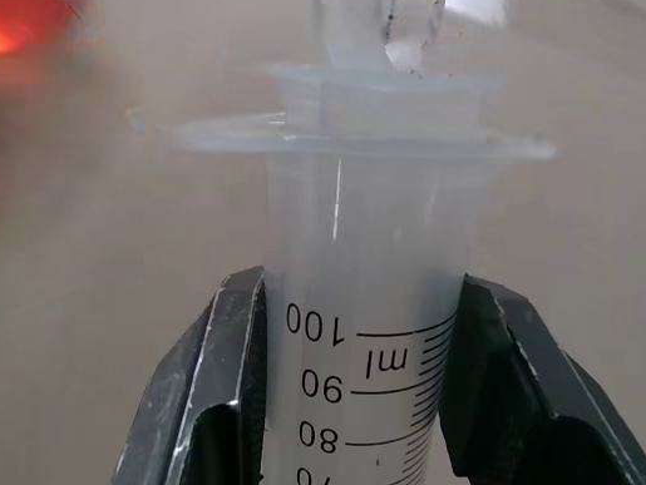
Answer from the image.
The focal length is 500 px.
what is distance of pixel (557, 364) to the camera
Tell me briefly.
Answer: Its depth is about 0.065 meters.
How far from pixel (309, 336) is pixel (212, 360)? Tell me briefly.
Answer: Close to 0.017 meters.
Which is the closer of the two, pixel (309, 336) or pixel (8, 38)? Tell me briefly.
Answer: Pixel (309, 336), I think.
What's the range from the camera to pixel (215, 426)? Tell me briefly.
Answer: Approximately 0.059 meters.
